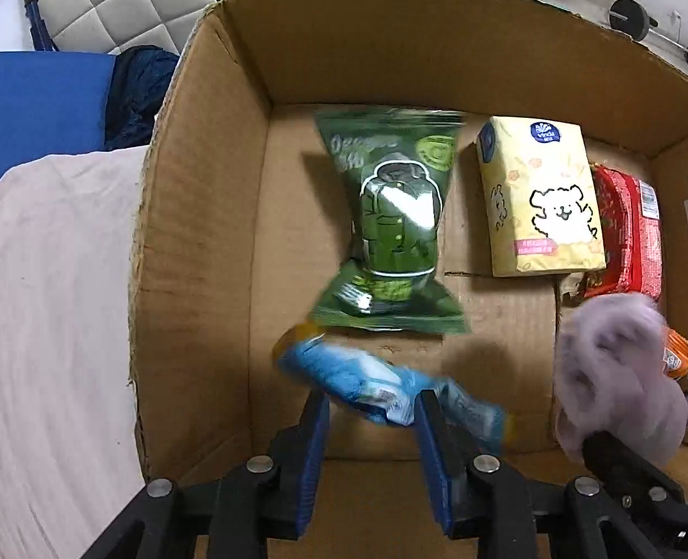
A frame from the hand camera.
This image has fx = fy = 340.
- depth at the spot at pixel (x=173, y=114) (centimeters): 11
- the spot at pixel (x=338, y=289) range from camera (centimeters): 17
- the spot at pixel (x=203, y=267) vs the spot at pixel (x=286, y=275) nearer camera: spot at pixel (x=203, y=267)
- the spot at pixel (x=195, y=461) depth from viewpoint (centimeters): 13
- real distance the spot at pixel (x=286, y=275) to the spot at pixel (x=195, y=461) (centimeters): 12
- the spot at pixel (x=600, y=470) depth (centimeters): 8
